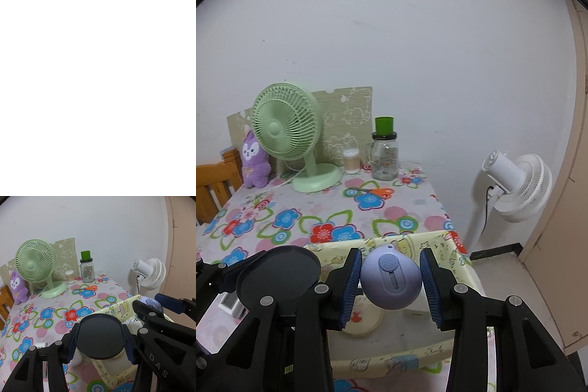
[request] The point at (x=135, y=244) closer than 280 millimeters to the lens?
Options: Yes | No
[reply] No
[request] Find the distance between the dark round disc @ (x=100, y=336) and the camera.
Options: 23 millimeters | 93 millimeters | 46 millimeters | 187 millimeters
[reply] 93 millimeters
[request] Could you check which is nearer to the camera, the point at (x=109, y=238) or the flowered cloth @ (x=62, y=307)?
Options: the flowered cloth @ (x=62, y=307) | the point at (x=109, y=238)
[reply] the flowered cloth @ (x=62, y=307)
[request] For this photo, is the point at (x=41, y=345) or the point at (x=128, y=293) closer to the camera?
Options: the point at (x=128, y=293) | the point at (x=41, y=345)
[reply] the point at (x=41, y=345)
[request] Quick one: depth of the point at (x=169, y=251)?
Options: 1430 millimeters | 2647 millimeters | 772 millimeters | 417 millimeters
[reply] 772 millimeters
